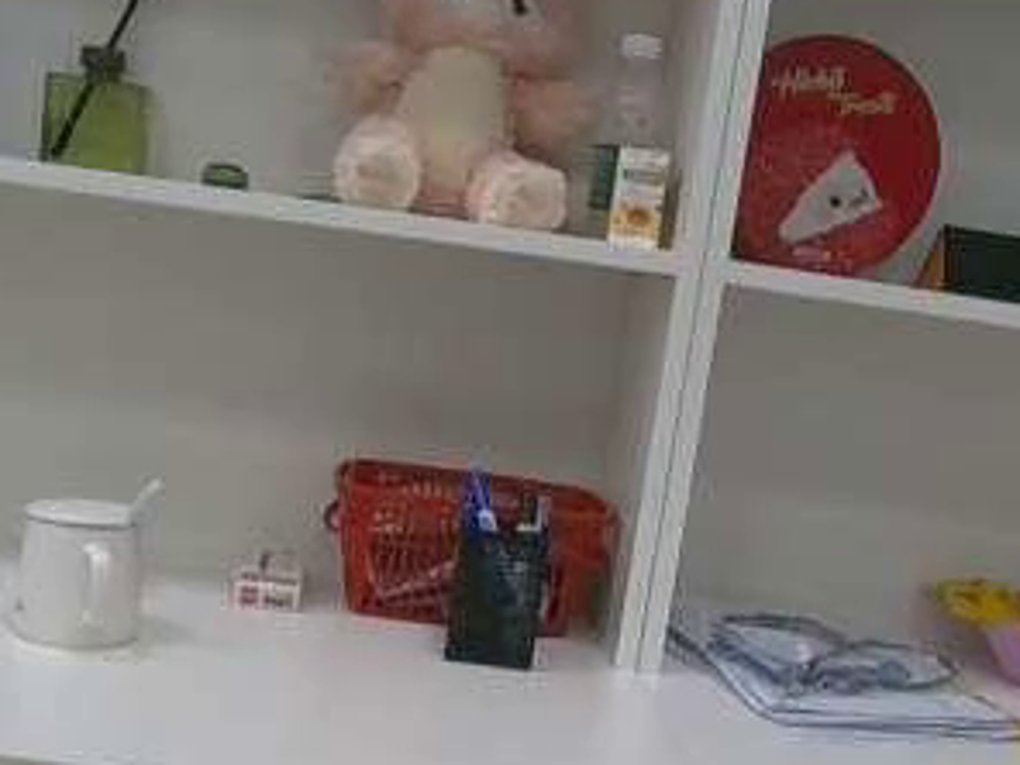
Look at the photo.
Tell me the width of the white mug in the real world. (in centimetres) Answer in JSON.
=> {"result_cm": 9.0}
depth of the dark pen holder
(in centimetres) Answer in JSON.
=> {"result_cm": 107.8}
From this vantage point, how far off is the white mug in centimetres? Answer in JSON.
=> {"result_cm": 96.6}
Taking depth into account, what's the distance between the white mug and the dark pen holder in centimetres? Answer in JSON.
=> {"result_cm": 32.4}
